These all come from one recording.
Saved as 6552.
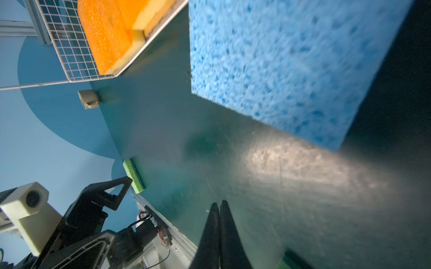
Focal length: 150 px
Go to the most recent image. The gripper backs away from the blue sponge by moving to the left.
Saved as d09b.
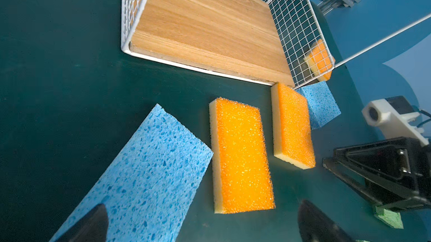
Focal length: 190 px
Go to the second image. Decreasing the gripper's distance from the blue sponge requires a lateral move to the left.
